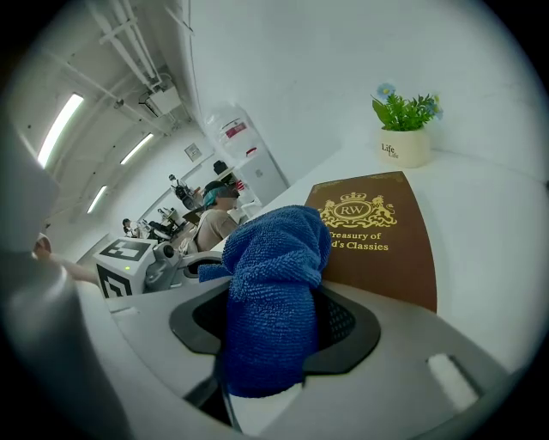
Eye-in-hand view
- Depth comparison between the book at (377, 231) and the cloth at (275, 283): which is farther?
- The farther one is the book.
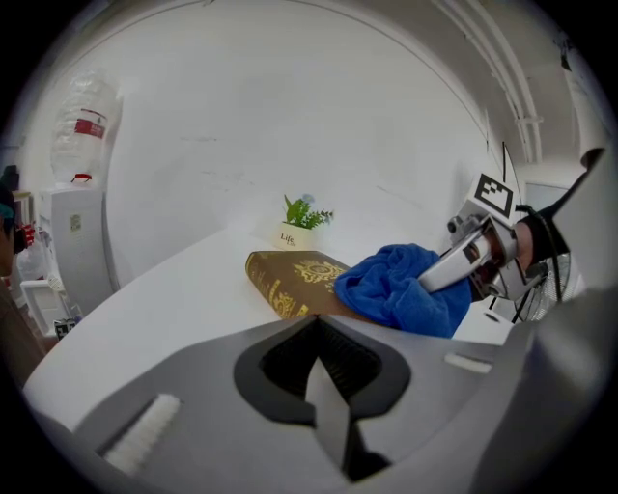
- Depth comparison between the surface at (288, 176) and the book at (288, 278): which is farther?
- The farther one is the surface at (288, 176).
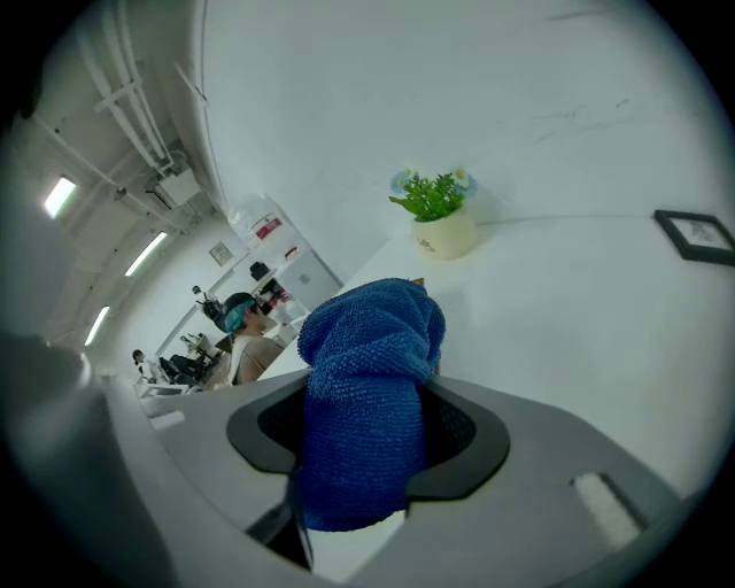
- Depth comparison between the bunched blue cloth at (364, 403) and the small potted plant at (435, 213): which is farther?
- The farther one is the small potted plant.
